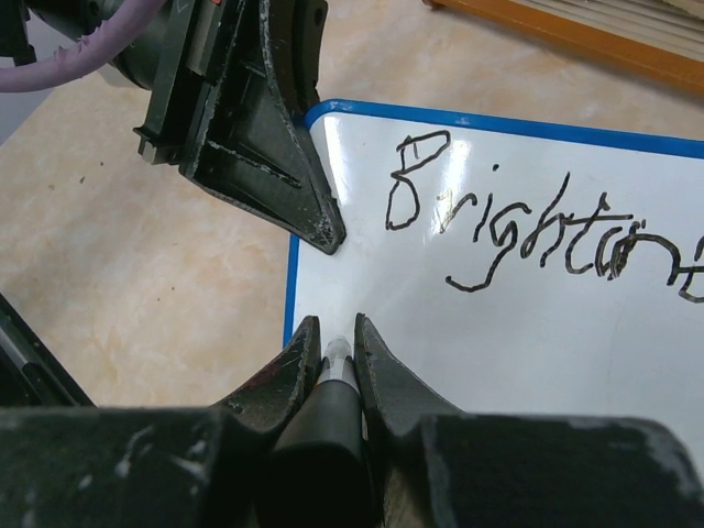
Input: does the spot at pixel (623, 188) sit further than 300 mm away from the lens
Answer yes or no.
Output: No
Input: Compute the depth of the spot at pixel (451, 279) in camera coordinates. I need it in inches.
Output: I'd estimate 7.6 in.
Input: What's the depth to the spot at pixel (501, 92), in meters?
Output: It's roughly 0.359 m from the lens.
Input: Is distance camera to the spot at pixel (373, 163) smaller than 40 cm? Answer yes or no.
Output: Yes
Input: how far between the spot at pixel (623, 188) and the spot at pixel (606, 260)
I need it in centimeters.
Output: Around 2.7 cm, point to point.
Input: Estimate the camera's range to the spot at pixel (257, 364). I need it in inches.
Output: Maybe 12.7 in.
